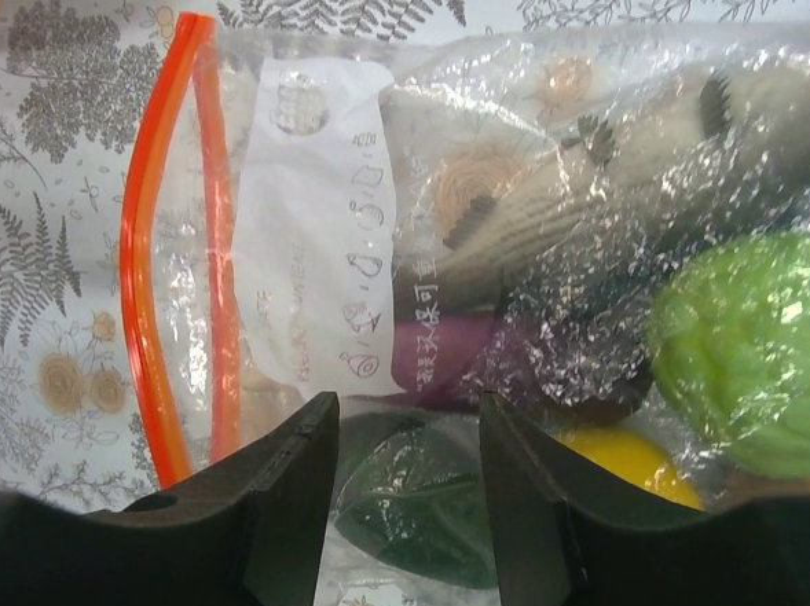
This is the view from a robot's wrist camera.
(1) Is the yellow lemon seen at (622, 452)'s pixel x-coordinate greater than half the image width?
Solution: yes
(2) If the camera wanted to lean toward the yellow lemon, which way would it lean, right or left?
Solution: right
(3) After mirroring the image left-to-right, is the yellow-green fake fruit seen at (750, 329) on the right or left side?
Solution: left
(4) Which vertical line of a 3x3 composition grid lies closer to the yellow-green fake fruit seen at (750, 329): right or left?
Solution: right
